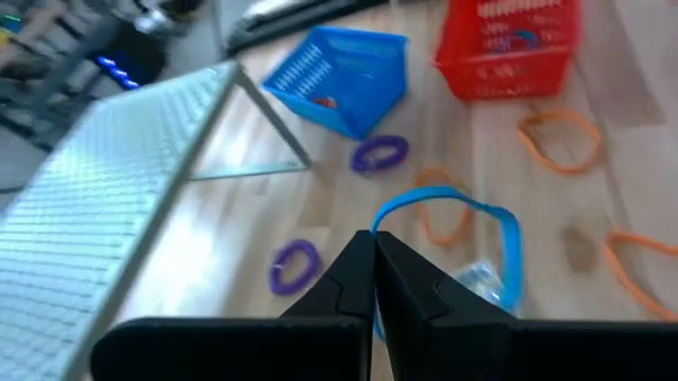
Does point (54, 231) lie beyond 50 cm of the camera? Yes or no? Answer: no
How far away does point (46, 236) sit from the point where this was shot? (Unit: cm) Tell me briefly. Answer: Roughly 26.0 cm.
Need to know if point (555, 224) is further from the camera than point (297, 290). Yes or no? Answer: no
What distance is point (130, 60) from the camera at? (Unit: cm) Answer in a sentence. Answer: Point (130, 60) sits about 313.4 cm away.
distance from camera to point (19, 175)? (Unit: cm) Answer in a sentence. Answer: Point (19, 175) sits about 303.9 cm away.
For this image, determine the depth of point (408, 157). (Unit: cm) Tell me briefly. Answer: Roughly 33.3 cm from the viewpoint.
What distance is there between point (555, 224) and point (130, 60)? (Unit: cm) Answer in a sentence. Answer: I'd say 378.1 cm.
